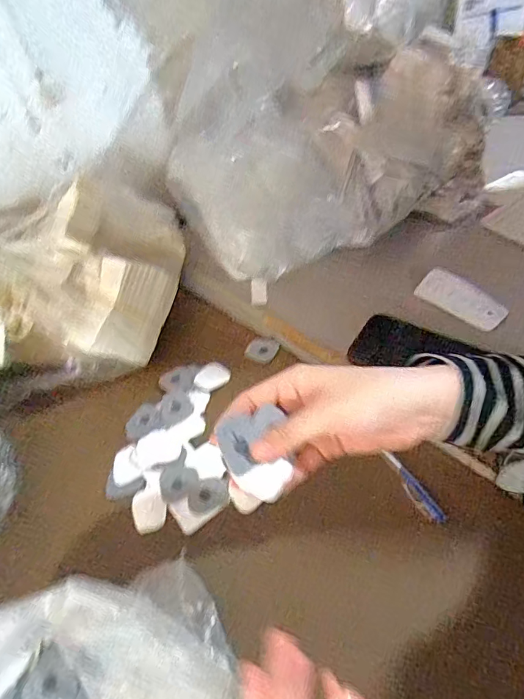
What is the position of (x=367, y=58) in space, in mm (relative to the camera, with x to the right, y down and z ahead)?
(134, -369, 581)

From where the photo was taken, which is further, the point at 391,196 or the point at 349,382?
the point at 391,196

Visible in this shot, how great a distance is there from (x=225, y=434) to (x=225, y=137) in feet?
1.295

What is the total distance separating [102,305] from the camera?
49.3 cm

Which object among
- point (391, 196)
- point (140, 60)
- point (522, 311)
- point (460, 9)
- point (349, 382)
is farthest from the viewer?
point (460, 9)

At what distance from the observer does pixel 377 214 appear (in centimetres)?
47.8

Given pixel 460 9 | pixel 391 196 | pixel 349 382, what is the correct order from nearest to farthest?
pixel 349 382, pixel 391 196, pixel 460 9

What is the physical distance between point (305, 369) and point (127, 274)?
10.87 inches

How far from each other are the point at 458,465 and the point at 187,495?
0.250 meters

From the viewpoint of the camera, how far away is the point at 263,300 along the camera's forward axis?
0.575m

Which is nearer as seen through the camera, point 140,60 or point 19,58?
point 19,58

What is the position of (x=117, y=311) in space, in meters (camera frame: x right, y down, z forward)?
(-0.158, -0.042, 0.500)

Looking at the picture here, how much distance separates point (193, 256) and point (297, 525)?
0.389 m

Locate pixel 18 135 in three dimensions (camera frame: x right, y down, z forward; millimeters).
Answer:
(-296, -260, 555)

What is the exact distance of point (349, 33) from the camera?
1.802 feet

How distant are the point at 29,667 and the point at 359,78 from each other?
687mm

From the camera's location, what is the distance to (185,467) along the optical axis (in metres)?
0.450

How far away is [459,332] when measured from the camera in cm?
52.5

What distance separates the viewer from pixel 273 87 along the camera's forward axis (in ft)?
1.866

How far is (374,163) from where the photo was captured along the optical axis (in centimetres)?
49.2

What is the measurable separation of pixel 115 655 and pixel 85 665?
0.025 metres

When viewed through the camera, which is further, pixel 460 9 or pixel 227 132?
pixel 460 9

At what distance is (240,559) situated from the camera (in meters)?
0.392
